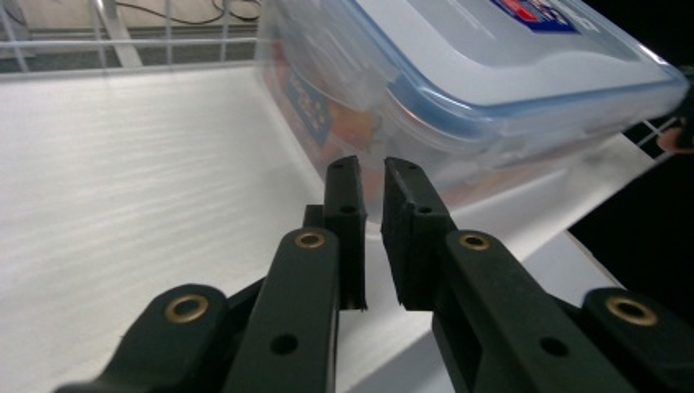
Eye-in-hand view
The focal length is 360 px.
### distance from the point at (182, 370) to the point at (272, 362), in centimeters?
1.3 cm

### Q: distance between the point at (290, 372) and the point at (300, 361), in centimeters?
0.2 cm

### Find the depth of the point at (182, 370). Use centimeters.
4.9 cm

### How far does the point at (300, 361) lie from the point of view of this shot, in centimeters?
5.0 cm

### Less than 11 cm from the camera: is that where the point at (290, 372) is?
yes

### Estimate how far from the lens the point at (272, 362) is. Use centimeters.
4.9 cm

